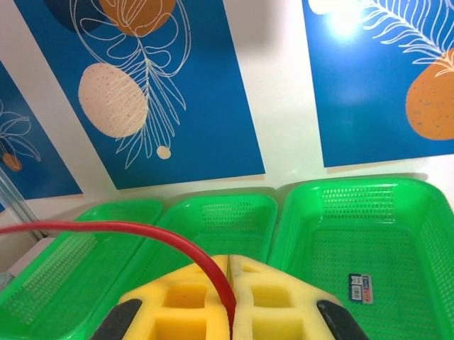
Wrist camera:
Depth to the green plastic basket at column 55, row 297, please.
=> About 24.9 inches.
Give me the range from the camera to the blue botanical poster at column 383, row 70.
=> About 17.9 inches.
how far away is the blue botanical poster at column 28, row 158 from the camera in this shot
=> About 30.9 inches.
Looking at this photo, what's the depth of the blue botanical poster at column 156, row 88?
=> About 22.7 inches.
